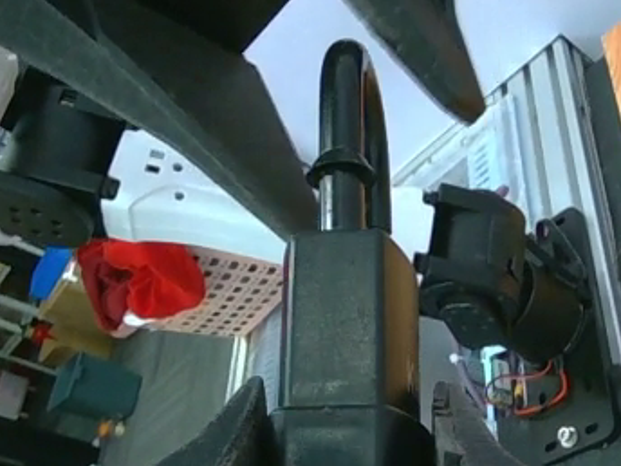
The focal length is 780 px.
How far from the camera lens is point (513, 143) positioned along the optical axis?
28.44 inches

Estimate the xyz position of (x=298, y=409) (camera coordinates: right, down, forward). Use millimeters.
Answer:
(-2, 28, 122)

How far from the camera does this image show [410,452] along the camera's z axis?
0.395 feet

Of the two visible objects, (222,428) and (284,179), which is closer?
(222,428)

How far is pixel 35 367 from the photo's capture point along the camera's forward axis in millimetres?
4970

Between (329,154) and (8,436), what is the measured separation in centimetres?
445.8

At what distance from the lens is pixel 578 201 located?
0.61 metres

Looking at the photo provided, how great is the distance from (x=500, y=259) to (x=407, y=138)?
0.39m

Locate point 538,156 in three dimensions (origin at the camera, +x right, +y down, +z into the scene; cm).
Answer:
(20.4, -6.8, 68.0)

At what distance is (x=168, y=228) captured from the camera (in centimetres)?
48.2

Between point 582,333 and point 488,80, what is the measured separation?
34.2 cm

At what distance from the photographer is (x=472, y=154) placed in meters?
0.78

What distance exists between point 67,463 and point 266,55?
392.0cm

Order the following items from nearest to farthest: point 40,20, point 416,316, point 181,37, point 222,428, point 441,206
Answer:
point 222,428, point 416,316, point 40,20, point 181,37, point 441,206

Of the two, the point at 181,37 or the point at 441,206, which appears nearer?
the point at 181,37

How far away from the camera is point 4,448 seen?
4117mm

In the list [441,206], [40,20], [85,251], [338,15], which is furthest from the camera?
[85,251]

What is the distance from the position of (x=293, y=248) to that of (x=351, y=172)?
0.066 ft

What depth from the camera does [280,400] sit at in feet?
0.41

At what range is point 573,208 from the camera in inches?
23.61

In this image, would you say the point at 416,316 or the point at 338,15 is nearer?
the point at 416,316

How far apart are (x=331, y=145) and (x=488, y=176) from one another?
60.9 cm

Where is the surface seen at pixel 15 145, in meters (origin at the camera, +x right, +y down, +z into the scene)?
(-0.165, -0.049, 0.463)
